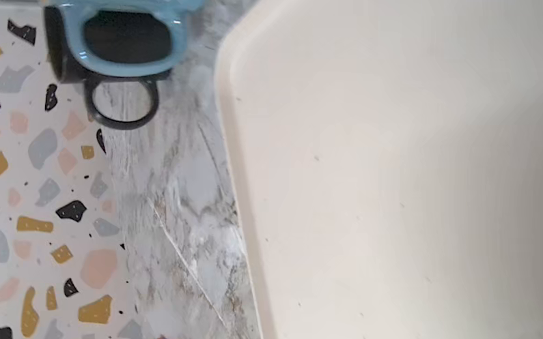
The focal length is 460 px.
> Please tell me the depth of the point at (223,127) as seen from the camera.
Roughly 339 millimeters
> The point at (526,282) further away than the point at (397,222)? Write 1 for yes and 0 for no.
0
> How far away does the point at (332,295) sit from the point where this was shot?
Roughly 269 millimeters
> Say which is nearer to the lens: the point at (209,258) or the point at (283,225).
The point at (283,225)
> How far into the scene is the point at (245,30), counting from the camera?
Roughly 312 millimeters
> What is the direct line distance between the point at (526,282) and the point at (283,225)?
Roughly 158 millimeters
